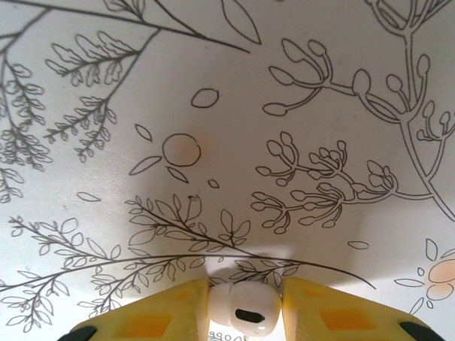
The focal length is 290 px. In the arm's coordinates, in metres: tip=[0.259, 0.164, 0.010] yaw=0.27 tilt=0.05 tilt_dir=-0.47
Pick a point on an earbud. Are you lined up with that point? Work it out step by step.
Earbud: pixel (246, 306)
Going straight down, the gripper lands at: (246, 291)
Gap right in the picture: about 0.000 m
Gap up in the picture: about 0.002 m
Picture right, in the arm's axes = (cos(yaw), sin(yaw)) = (cos(0.27), sin(0.27)) = (0.964, 0.267)
Picture up, in the arm's axes = (-sin(yaw), cos(yaw)) = (-0.267, 0.964)
Move = gap right * picture right + gap up * picture up = 0.000 * (0.964, 0.267) + 0.002 * (-0.267, 0.964) = (-0.001, 0.002) m
Target = tip + move = (0.259, 0.164) + (-0.001, 0.002) = (0.258, 0.166) m
Distance to move = sqrt((-0.001)^2 + 0.002^2) = 0.002 m
Lined up (within 0.02 m)? 0.002 < 0.02, so yes
